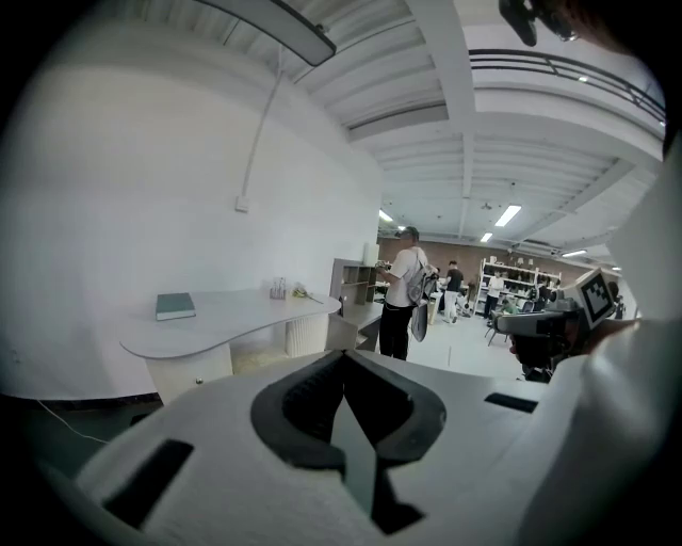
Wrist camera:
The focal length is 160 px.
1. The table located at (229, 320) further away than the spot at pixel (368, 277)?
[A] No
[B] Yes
[A]
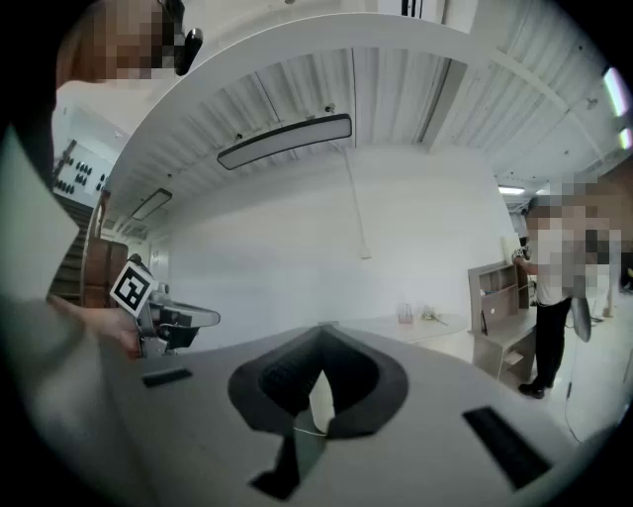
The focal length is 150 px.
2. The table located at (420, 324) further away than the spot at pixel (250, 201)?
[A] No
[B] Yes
[A]
